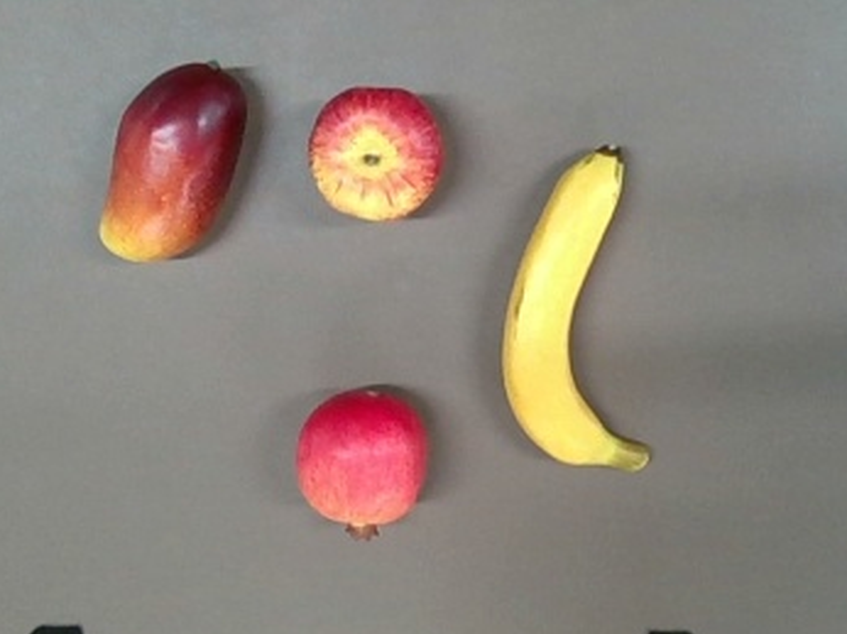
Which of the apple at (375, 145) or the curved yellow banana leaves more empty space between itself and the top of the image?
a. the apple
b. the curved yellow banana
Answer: b
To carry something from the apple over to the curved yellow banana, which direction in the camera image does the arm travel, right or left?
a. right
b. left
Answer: a
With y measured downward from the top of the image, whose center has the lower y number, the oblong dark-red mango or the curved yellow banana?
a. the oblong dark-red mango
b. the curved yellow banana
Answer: a
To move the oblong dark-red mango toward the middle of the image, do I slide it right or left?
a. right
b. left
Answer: a
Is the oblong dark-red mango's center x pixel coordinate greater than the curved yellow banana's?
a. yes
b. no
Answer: b
